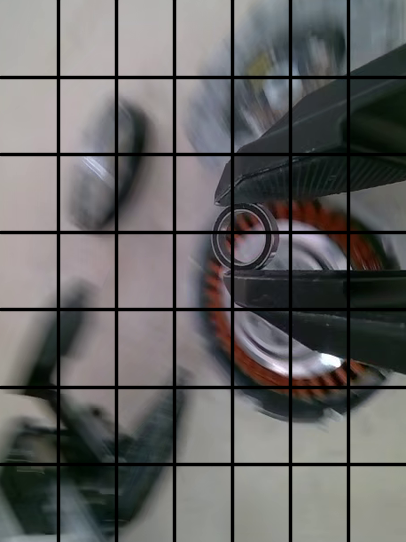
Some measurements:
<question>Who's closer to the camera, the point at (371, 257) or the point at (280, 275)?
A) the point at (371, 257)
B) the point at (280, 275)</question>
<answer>B) the point at (280, 275)</answer>
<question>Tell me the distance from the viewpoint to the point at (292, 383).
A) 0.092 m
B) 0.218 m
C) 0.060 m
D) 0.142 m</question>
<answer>D) 0.142 m</answer>
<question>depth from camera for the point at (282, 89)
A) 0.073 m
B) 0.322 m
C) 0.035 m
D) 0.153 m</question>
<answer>D) 0.153 m</answer>
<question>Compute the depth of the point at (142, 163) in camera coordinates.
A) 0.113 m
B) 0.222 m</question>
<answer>B) 0.222 m</answer>
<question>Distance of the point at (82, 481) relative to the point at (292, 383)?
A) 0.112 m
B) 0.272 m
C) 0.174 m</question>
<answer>A) 0.112 m</answer>
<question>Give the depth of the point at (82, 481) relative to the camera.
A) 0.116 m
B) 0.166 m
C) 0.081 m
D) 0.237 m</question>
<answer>B) 0.166 m</answer>
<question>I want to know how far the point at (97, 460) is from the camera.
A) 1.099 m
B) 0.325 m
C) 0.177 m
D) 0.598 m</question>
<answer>C) 0.177 m</answer>
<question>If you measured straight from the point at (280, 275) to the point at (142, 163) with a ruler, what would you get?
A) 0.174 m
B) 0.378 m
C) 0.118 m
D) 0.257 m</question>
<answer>A) 0.174 m</answer>
